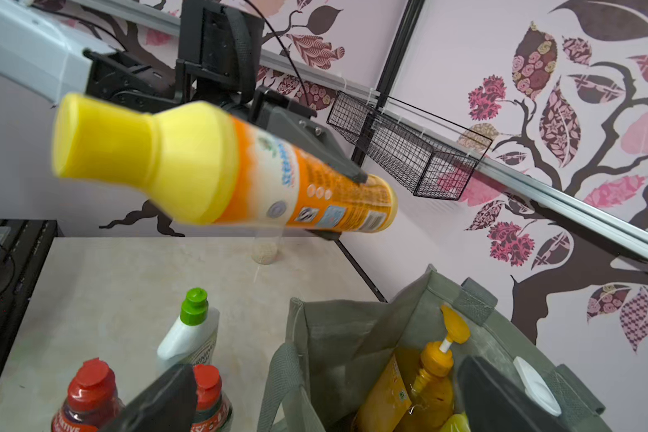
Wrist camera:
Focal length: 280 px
(1) Nudging the small yellow-capped plastic bottle at (x=212, y=169) sideways with fingers on its left side in the camera's view: toward the gripper or away from the gripper? Format: JSON
Solution: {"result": "toward the gripper"}
(2) To push the small yellow-capped plastic bottle at (x=212, y=169) aside, should the gripper travel along the left or right part of the frame? Format: JSON
Solution: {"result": "left"}
